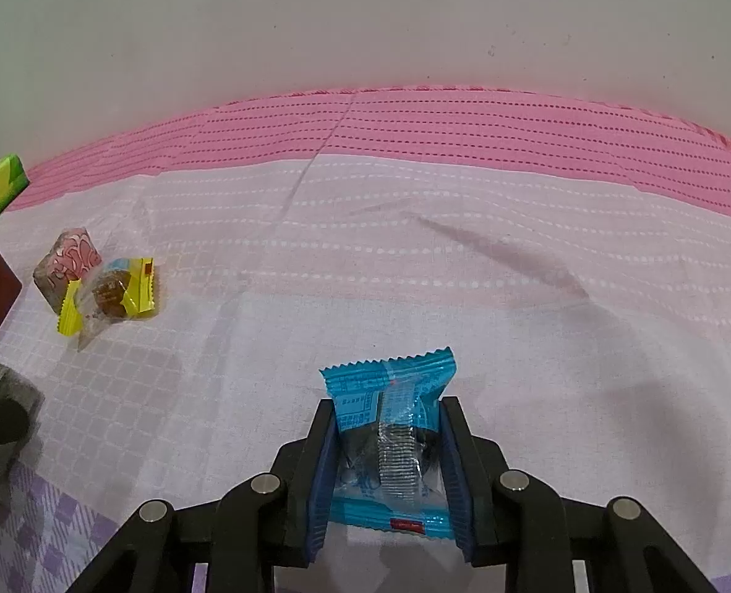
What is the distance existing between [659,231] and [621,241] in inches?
1.47

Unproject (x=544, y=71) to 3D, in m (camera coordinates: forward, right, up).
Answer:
(0.293, 0.168, 0.220)

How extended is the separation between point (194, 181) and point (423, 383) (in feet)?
0.786

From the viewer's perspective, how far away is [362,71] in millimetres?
332

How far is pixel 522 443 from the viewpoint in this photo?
0.369 ft

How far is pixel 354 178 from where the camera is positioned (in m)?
0.229

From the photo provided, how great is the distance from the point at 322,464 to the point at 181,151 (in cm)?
32.6

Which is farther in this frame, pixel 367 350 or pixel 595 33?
pixel 595 33

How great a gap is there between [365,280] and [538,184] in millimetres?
132

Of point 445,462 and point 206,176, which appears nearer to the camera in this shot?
point 445,462

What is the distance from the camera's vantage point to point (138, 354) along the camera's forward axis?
0.155 meters

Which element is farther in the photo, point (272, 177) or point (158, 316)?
point (272, 177)

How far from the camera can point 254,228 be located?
20.6 cm

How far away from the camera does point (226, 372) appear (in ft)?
0.474

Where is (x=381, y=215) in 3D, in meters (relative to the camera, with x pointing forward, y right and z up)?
(0.200, 0.008, 0.043)

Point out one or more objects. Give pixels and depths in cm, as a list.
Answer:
- blue wrapped snack (391,419): 10.0 cm

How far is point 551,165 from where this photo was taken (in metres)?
0.231

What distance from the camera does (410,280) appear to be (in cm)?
16.7
